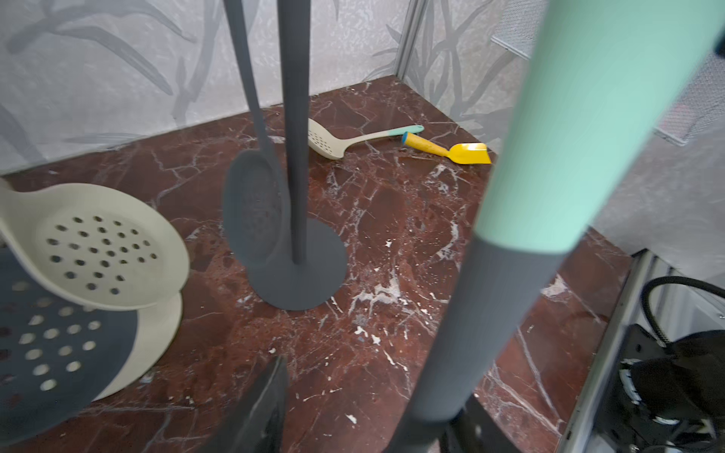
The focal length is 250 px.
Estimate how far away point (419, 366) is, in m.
0.321
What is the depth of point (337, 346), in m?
0.316
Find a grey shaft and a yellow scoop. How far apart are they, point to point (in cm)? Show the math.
Grey shaft: at (290, 48), depth ~ 15.7 cm
Yellow scoop: at (466, 153), depth ~ 56.4 cm
Difference across the image ~ 28.2 cm
Depth difference = 56.4 - 15.7 = 40.7 cm
Total distance = sqrt(difference across the image**2 + depth difference**2) = sqrt(28.2**2 + 40.7**2) = 49.5 cm
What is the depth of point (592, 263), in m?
0.480
